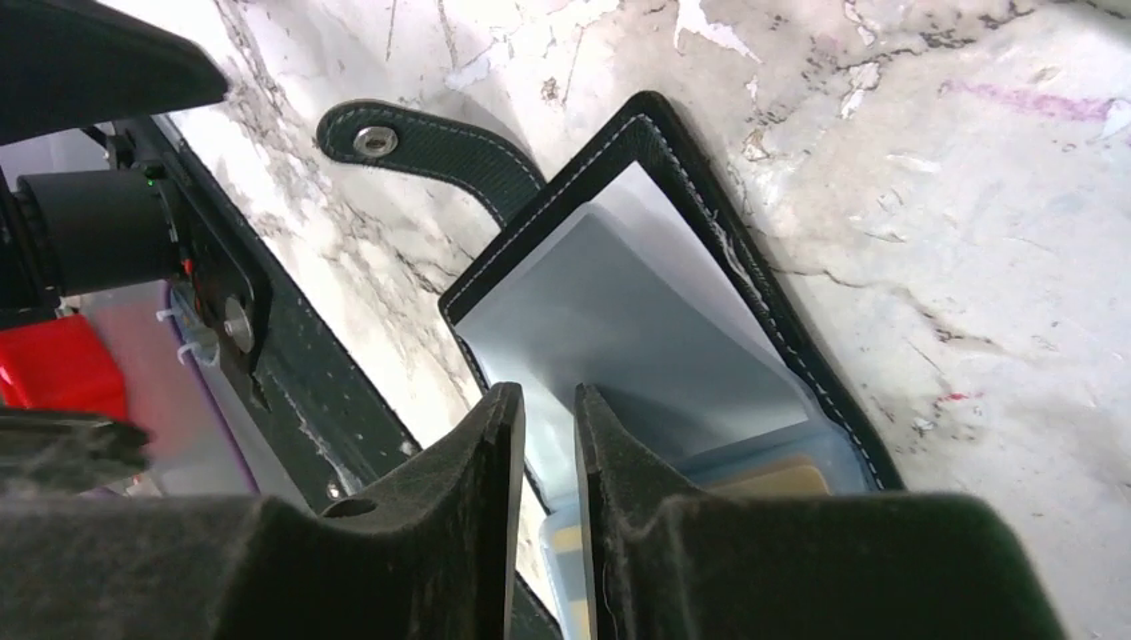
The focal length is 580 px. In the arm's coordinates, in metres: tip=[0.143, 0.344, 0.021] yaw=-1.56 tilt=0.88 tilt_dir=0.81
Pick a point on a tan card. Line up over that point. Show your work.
Tan card: at (788, 479)
Where the gripper would land: (561, 390)
Error right in the image: about 0.062 m
Error up in the image: about 0.000 m
Image right, in the arm's axes = (cos(yaw), sin(yaw)) = (cos(-1.56), sin(-1.56)) = (0.011, -1.000)
Image up, in the arm's axes = (-sin(yaw), cos(yaw)) = (1.000, 0.011)
Move = error right * image right + error up * image up = 0.062 * (0.011, -1.000) + 0.000 * (1.000, 0.011) = (0.001, -0.062) m
New position = tip + move = (0.143, 0.344) + (0.001, -0.062) = (0.144, 0.282) m
Length of the move = sqrt(0.001^2 + (-0.062)^2) = 0.062 m
Lined up to begin with (within 0.02 m)? 0.062 >= 0.02, so no
